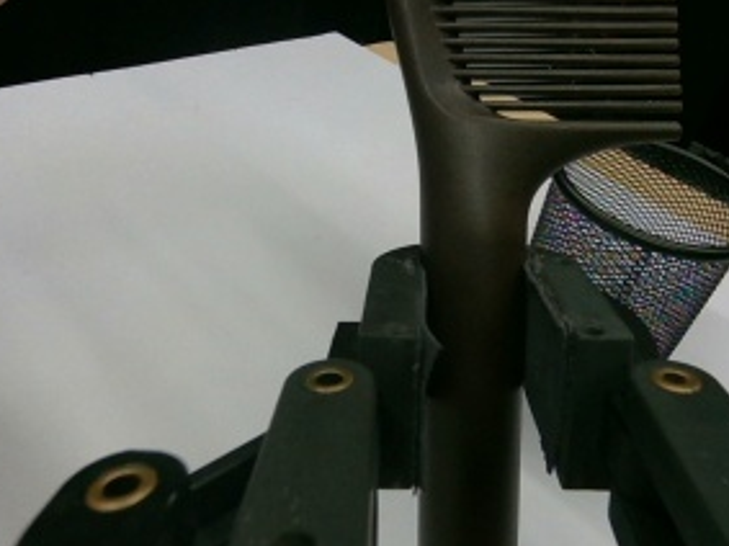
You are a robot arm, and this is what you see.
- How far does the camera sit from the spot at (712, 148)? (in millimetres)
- 1705 mm
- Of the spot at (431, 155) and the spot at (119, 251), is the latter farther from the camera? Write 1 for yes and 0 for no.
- 1
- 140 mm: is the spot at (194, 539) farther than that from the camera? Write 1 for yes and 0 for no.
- 0
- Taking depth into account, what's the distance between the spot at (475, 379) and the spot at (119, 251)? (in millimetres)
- 257 mm
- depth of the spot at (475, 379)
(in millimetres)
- 91 mm
